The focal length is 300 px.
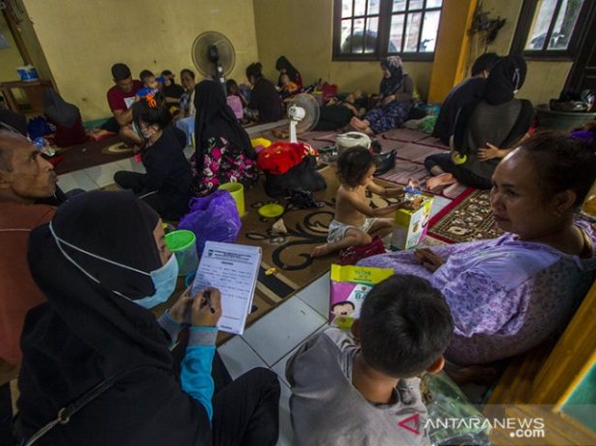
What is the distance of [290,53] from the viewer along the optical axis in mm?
6369

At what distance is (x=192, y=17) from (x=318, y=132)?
3.77 m

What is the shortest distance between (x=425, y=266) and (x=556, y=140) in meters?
0.72

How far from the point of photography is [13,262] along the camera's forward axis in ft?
3.35

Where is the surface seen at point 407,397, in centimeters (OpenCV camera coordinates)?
(30, 48, 82)

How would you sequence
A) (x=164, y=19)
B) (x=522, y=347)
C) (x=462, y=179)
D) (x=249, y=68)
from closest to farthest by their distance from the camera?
(x=522, y=347)
(x=462, y=179)
(x=164, y=19)
(x=249, y=68)

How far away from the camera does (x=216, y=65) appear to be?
4101 mm

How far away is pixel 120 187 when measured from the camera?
297 cm

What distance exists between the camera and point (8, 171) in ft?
3.93

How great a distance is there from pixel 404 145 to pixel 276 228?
8.24 feet

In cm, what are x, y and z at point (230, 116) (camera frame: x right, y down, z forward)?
(-61, -96, 264)

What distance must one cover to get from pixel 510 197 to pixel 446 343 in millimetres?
572

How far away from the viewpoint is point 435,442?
89cm

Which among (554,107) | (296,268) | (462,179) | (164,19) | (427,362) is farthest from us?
(164,19)

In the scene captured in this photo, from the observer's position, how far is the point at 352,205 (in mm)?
1968

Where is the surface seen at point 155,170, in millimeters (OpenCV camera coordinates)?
(-1111, -409, 2277)

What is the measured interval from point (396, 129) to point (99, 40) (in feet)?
17.0

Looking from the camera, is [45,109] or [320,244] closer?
[320,244]

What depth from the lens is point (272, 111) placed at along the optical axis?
16.7ft

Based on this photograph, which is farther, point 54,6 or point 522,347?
point 54,6

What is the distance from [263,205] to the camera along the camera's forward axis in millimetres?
2698

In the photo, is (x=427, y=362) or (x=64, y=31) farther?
(x=64, y=31)

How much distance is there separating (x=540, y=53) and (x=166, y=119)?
4569mm
